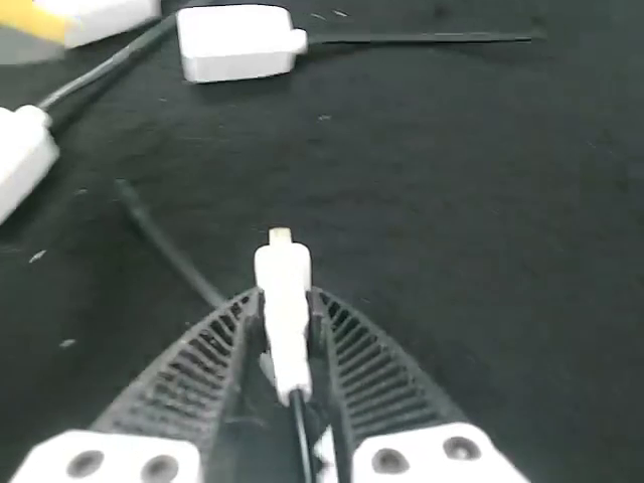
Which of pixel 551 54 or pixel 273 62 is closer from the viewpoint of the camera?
pixel 273 62

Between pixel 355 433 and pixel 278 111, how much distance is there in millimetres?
167

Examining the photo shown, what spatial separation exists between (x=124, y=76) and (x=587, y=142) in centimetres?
22.5

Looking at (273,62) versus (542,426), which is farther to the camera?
(273,62)

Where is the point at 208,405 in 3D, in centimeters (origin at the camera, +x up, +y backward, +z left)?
(-3.2, -8.6, 2.0)

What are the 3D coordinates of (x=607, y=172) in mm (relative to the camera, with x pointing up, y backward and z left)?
(30, -219, -139)

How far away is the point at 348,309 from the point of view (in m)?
0.12

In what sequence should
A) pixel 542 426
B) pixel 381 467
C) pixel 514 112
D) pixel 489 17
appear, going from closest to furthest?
1. pixel 381 467
2. pixel 542 426
3. pixel 514 112
4. pixel 489 17

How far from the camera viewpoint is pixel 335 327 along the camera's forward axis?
0.11 m

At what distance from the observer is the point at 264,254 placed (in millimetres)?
131

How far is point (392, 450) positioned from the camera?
0.246 ft

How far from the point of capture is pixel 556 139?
0.22 meters

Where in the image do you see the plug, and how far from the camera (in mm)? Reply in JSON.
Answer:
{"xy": [282, 273], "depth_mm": 128}

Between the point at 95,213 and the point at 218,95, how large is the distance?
0.08 meters

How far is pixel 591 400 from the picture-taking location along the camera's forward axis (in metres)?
0.18

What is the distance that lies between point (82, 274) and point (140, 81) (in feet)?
0.31

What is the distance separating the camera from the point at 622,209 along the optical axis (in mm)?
212

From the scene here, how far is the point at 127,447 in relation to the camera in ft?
0.24
